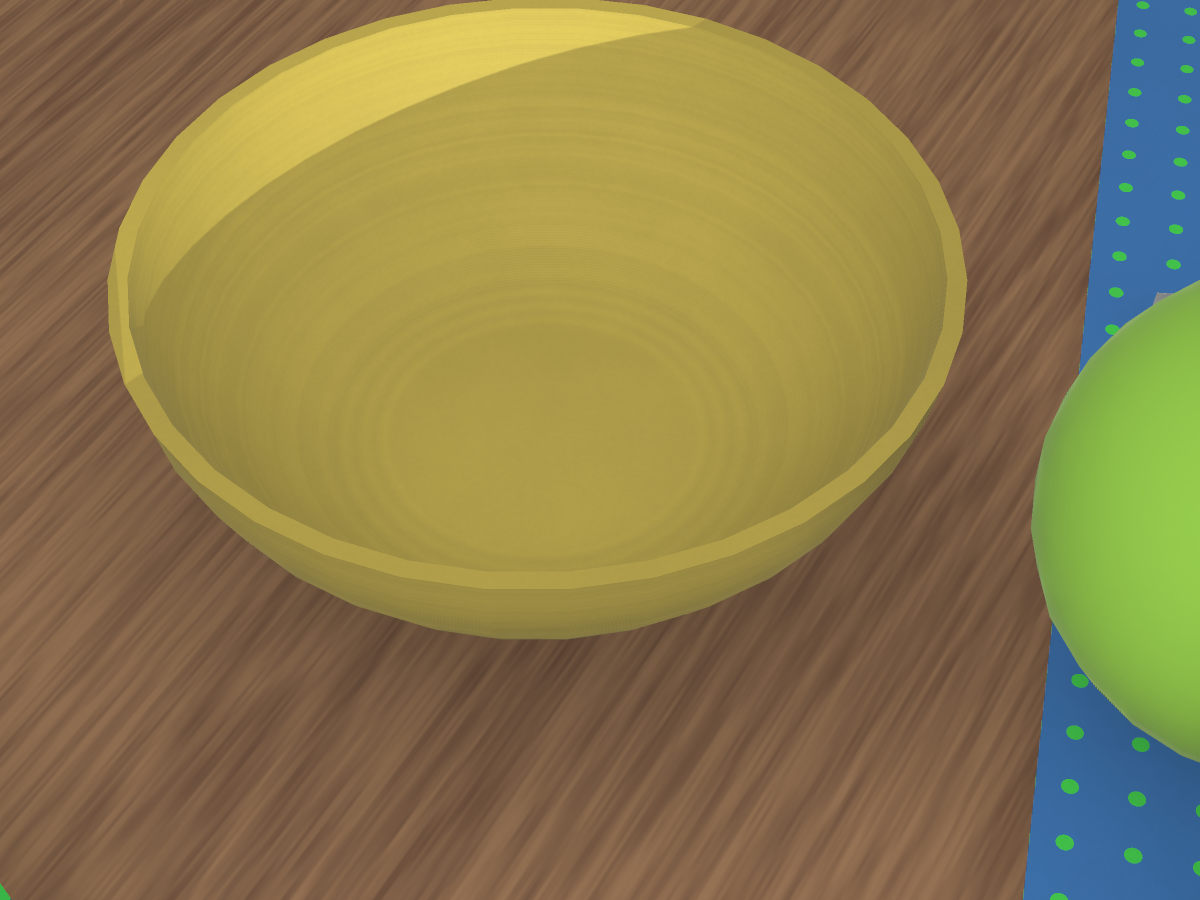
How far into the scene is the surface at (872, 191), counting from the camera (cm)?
35.0 centimeters.
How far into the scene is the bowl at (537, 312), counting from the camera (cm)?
37.5 centimeters.
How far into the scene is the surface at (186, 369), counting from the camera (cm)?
33.5 centimeters.
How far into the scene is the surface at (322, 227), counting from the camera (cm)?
36.8 centimeters.
